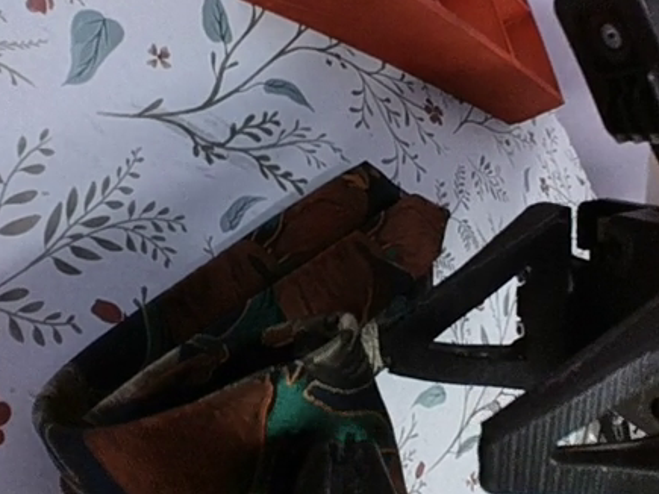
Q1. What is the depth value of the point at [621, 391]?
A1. Roughly 8.9 cm

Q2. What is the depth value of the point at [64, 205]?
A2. Roughly 13.6 cm

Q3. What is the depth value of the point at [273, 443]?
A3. Roughly 9.0 cm

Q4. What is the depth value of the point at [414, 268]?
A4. Roughly 21.0 cm

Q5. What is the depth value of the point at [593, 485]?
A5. Roughly 9.5 cm

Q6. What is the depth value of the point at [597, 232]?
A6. Roughly 16.2 cm

